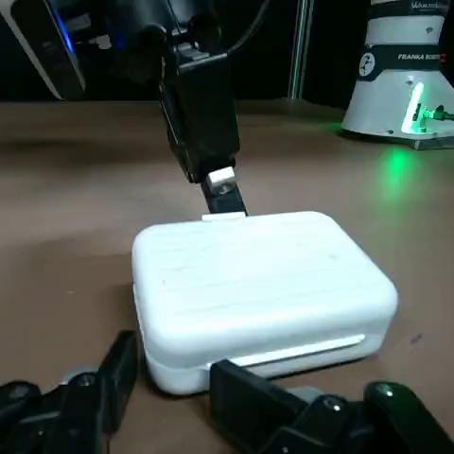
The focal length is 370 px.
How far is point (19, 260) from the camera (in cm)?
24.4
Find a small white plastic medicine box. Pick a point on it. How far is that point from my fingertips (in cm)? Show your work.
Where the fingertips would meet: pixel (179, 351), depth ≈ 15.6 cm
Small white plastic medicine box: pixel (273, 293), depth ≈ 14.4 cm
Ahead = object depth − fingertip depth = 14.4 − 15.6 = -1.2 cm
Right of the fingertips ≈ 3.8 cm
Down from the fingertips ≈ -2.7 cm
Total distance = √(ahead² + right² + down²) = √((-1.2)² + 3.8² + (-2.7)²) = 4.8 cm
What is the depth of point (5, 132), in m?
0.650
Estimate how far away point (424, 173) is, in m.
0.456
